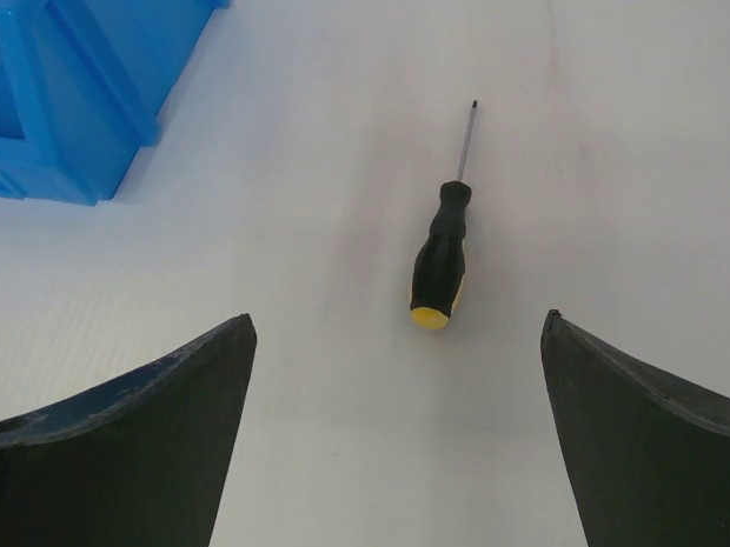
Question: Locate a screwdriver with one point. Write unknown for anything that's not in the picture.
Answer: column 440, row 255

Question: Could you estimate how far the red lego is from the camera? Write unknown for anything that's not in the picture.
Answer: unknown

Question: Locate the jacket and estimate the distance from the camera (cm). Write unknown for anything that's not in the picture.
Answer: unknown

